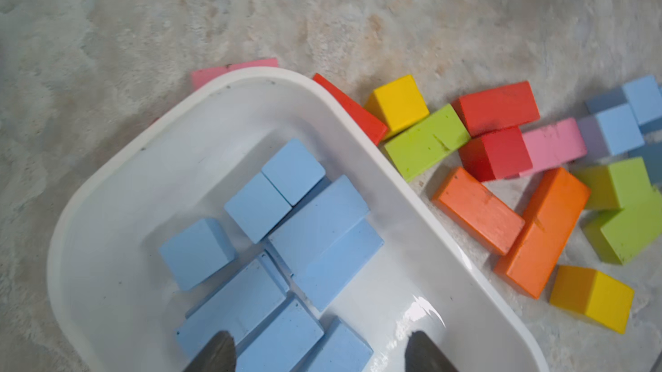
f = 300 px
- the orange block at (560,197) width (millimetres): 33
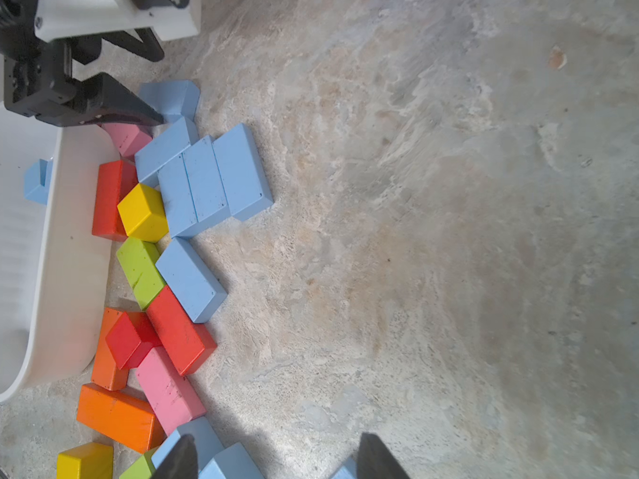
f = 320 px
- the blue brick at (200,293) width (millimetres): 33
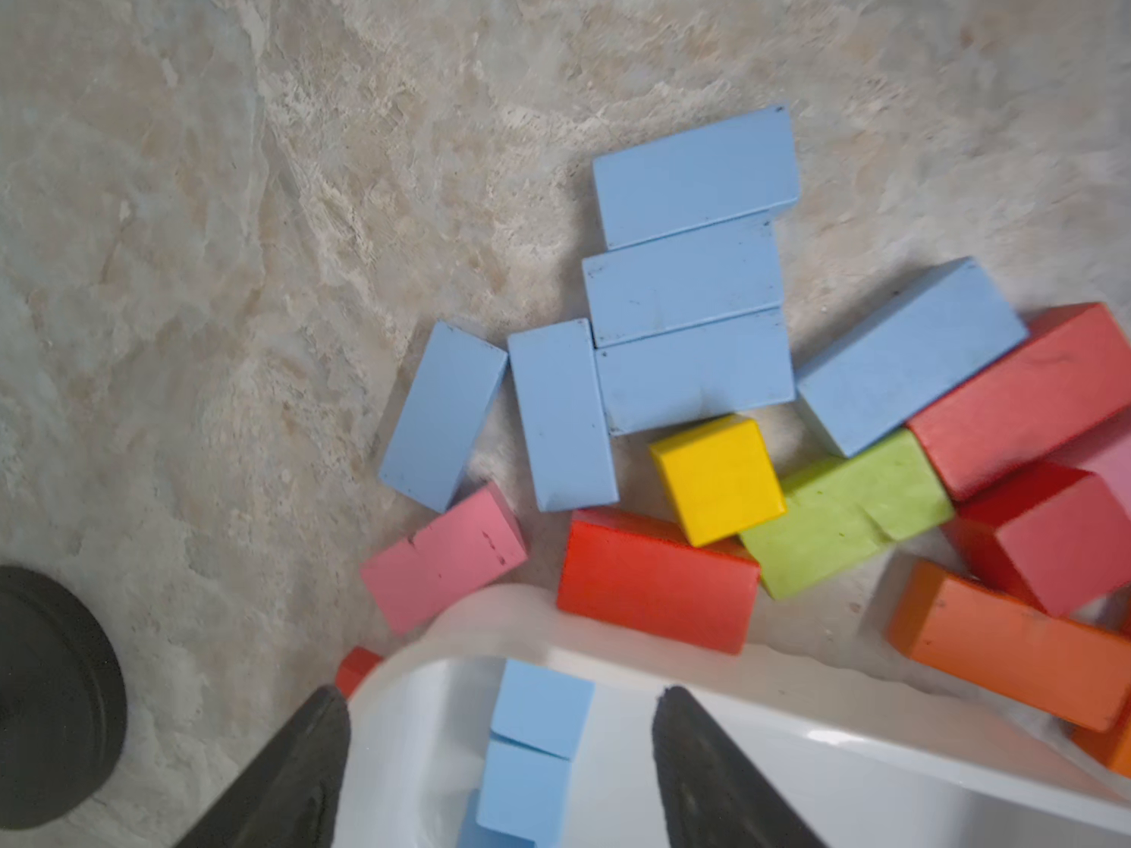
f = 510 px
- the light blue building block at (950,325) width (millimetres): 30
